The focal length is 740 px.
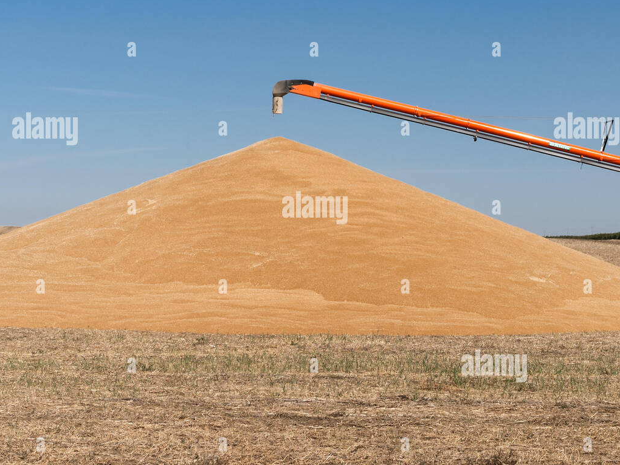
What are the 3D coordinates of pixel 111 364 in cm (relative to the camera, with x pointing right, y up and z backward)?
(-407, -271, -1518)

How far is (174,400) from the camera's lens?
38.4ft

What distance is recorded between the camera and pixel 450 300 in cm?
2319

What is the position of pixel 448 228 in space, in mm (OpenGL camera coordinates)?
(5486, 144, -29294)

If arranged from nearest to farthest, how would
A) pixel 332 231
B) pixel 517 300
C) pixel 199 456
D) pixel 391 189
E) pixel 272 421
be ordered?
1. pixel 199 456
2. pixel 272 421
3. pixel 517 300
4. pixel 332 231
5. pixel 391 189

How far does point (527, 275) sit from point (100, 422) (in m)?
19.0

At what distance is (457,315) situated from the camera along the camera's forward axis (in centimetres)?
2216

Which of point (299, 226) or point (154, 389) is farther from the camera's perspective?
point (299, 226)

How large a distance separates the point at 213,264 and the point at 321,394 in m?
14.3

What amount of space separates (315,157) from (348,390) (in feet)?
77.6

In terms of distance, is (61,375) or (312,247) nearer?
(61,375)

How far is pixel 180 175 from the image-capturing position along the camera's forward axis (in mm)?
35651

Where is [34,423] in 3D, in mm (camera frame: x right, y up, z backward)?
(-3728, -2582, -10011)

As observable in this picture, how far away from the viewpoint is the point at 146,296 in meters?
23.8

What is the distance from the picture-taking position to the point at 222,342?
18578 mm

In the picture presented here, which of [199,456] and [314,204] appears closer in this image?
[199,456]

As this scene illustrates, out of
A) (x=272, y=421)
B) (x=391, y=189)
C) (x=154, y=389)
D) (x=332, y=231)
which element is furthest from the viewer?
(x=391, y=189)

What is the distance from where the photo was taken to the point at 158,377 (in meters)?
13.8

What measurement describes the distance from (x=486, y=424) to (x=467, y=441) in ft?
3.51

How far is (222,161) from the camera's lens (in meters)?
36.3

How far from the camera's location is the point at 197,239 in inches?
1092

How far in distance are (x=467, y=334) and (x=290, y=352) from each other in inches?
236

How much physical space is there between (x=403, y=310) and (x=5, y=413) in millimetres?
13612
